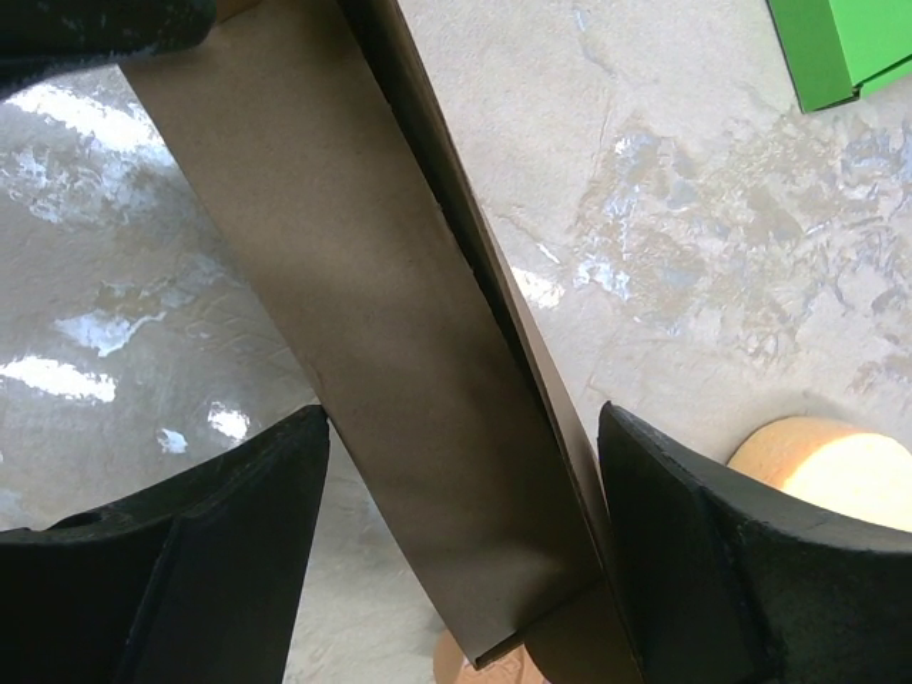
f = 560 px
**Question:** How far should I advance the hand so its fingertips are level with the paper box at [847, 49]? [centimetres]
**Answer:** Approx. 17.8 cm.

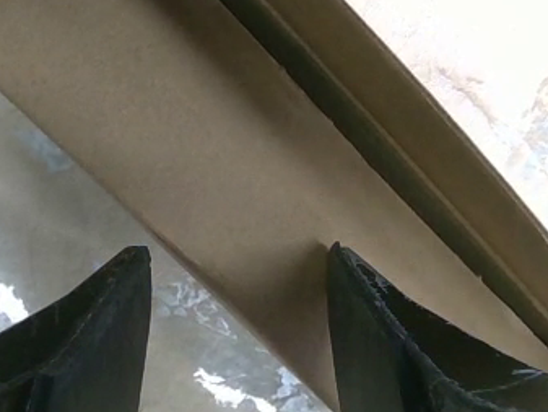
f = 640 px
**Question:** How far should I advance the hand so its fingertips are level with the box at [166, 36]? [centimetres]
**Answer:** Approx. 3.3 cm.

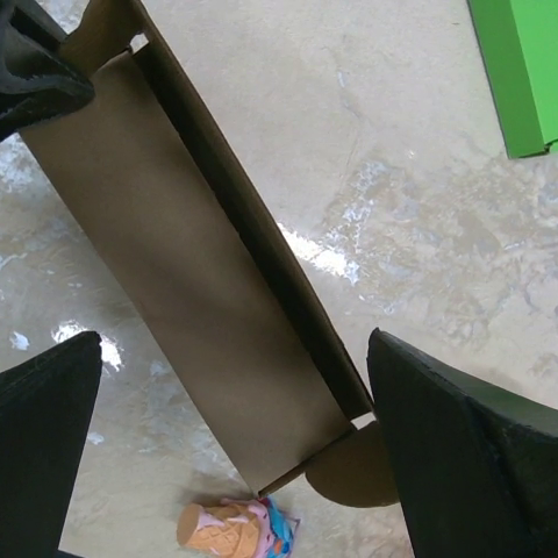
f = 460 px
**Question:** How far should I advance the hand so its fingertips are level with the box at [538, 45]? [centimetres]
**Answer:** Approx. 19.3 cm.

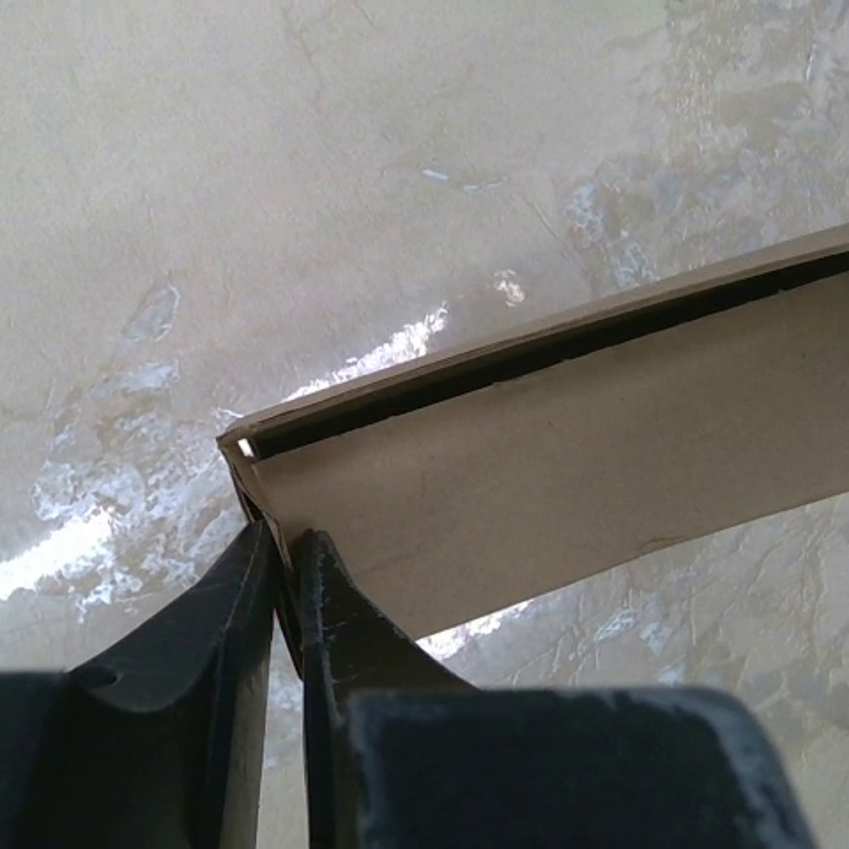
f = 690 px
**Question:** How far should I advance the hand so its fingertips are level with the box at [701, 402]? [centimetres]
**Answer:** Approx. 2.3 cm.

